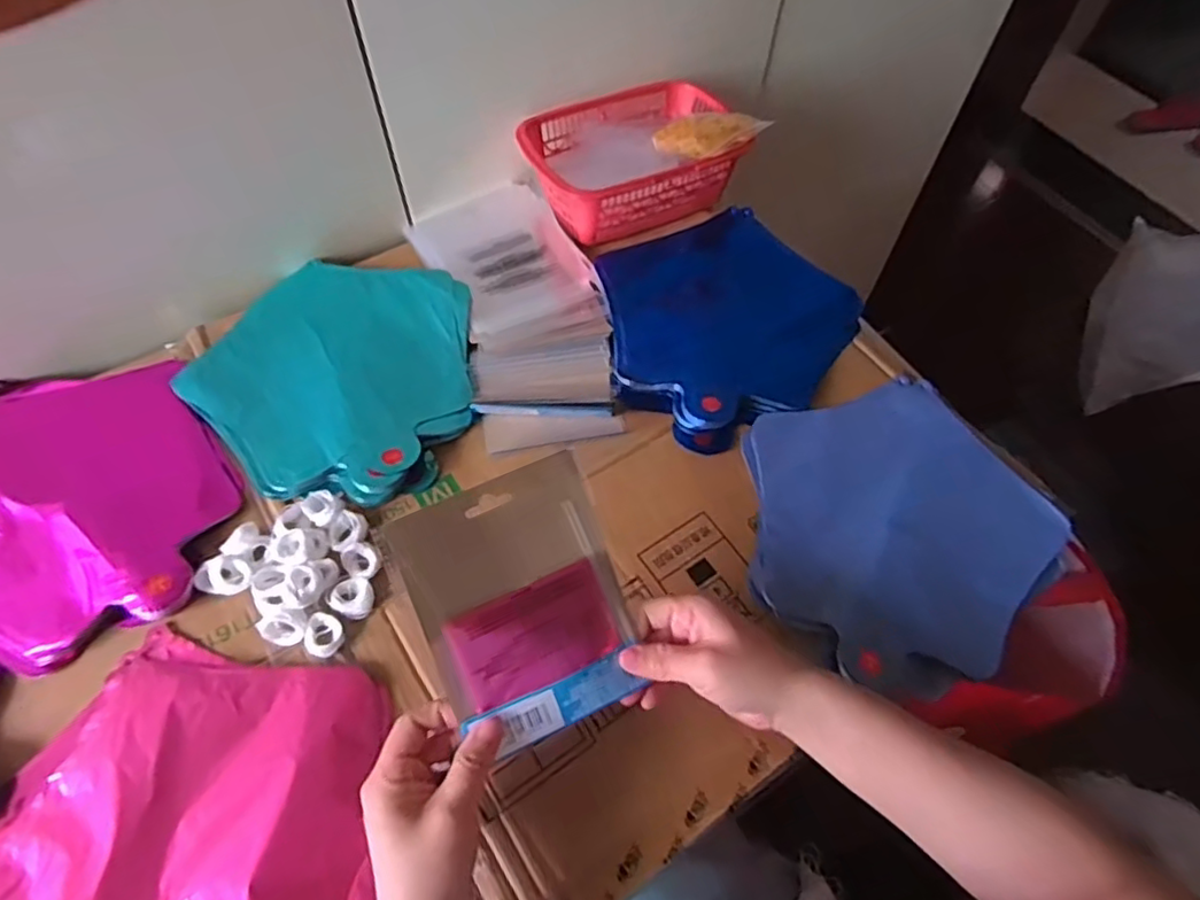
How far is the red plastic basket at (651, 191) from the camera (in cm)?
70.8
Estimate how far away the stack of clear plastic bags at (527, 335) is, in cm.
64.6
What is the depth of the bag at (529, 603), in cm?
39.8
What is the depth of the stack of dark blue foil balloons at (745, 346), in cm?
63.5
